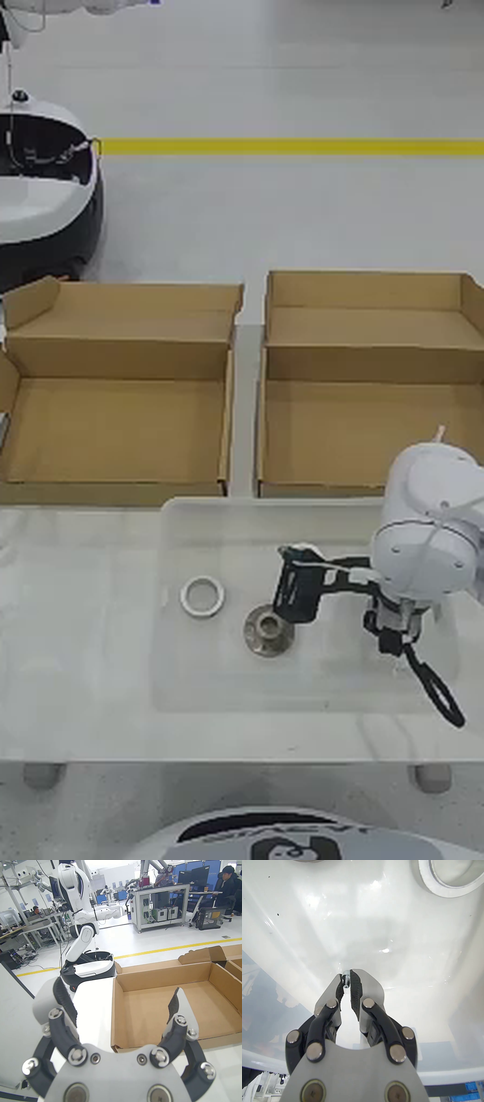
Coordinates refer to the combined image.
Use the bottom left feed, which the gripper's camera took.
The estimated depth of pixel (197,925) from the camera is 2.6 meters.
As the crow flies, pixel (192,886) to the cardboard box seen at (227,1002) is 3.5 meters.
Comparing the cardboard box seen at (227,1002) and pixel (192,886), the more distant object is pixel (192,886).
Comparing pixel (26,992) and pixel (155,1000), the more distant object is pixel (26,992).
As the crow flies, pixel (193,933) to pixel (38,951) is 4.2 meters.
